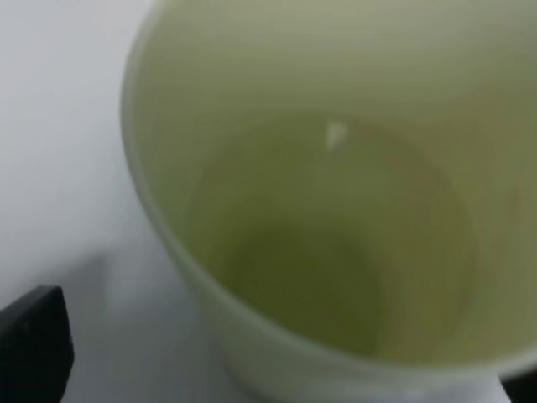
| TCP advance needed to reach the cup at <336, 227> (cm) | 4.5 |
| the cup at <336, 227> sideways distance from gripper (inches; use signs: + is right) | 0.7 |
